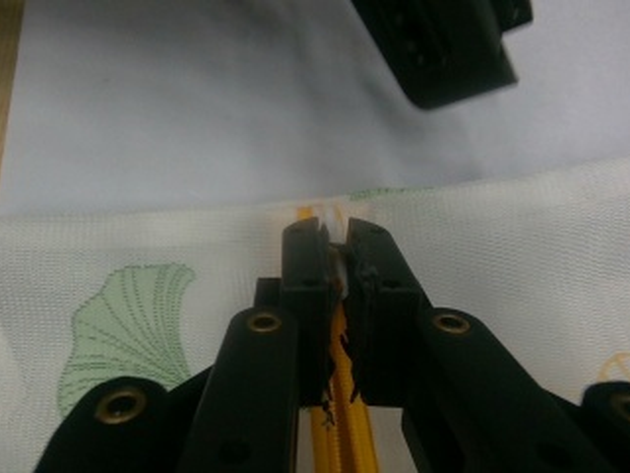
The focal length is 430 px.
(1) Say whether the spot at pixel x=353, y=292 sits closer to the lens than the spot at pixel x=10, y=322 does.
Solution: Yes.
(2) Depth of the orange zipper from the viewer?
Solution: 8.3 centimeters, roughly.
(3) What's the depth to the spot at pixel x=22, y=385?
Solution: It's about 10.5 centimeters away.
